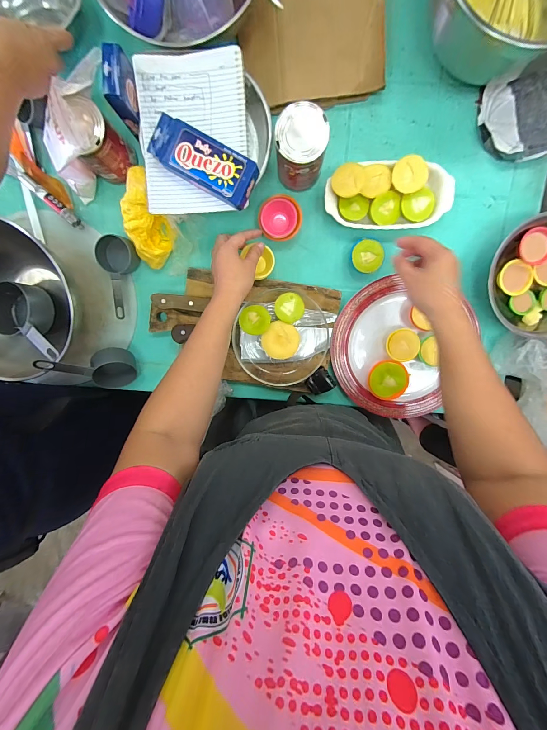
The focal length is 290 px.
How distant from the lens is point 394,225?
0.47 m

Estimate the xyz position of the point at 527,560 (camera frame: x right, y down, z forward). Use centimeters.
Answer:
(18.3, 14.1, 21.1)

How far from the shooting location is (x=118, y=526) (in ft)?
0.76

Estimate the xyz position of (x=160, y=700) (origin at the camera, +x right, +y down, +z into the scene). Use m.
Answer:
(-0.056, 0.165, 0.144)

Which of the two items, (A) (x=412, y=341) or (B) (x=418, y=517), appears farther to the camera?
(A) (x=412, y=341)

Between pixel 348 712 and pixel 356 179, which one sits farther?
pixel 356 179

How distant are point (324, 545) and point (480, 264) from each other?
1.755ft

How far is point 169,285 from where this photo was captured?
54.5cm

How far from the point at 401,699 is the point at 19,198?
78.2cm

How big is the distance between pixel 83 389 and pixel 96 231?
28.0cm

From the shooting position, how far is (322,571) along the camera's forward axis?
0.19 metres

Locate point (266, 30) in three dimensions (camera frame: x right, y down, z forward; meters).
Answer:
(-0.011, -0.514, 0.450)

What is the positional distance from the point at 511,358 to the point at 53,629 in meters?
0.64

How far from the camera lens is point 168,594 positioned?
0.18m

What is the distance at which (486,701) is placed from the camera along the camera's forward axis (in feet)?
0.44

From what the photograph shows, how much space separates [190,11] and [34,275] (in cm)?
46.2

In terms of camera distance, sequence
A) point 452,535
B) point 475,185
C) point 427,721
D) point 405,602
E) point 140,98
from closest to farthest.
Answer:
point 427,721 → point 405,602 → point 452,535 → point 140,98 → point 475,185

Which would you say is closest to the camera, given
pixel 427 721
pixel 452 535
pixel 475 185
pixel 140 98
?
pixel 427 721

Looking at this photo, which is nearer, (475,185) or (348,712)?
(348,712)

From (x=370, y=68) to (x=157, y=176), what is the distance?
0.37m

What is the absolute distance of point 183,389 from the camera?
1.213 feet

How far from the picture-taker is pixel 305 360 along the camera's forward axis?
52.5cm

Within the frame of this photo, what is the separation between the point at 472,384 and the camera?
1.108ft
